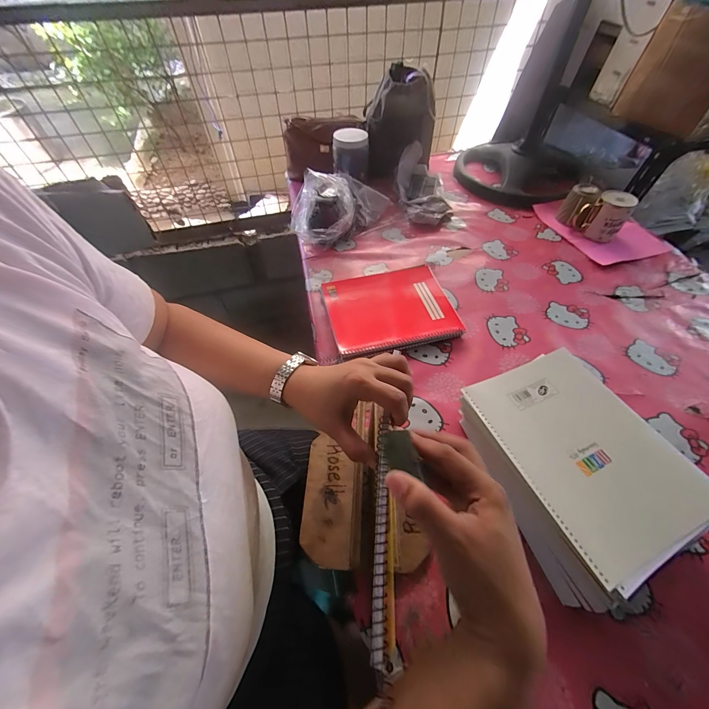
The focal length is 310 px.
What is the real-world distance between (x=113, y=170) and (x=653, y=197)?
1661 mm

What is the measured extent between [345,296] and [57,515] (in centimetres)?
57.2

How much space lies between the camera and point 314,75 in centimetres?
89.0

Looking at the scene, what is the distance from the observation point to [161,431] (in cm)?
21.8

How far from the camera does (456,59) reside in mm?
951

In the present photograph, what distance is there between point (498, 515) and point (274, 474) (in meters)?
0.331

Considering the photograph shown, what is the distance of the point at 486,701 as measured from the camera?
176mm

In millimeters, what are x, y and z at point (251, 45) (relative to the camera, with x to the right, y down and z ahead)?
(-268, -806, 810)

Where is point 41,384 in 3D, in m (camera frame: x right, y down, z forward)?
(-0.168, 0.016, 0.167)

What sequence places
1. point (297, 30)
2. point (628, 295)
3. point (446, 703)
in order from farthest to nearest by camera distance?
point (297, 30) → point (628, 295) → point (446, 703)

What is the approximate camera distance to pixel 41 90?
78.5 centimetres

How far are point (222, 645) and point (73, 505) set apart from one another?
117 mm

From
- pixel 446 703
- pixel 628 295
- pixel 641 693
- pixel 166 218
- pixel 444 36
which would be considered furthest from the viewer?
pixel 166 218

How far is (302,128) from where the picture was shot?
892mm

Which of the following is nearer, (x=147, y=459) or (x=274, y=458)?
(x=147, y=459)

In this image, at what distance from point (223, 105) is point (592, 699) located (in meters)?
1.373

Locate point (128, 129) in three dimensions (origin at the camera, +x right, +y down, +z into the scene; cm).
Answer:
(-65.2, -64.7, 89.6)

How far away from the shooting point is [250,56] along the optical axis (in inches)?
32.59

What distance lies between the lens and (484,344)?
2.011ft

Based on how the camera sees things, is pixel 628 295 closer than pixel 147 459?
No

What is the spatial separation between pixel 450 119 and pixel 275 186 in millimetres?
646

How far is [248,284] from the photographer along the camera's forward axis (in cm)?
128.3

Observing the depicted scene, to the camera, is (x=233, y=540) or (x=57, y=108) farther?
(x=57, y=108)
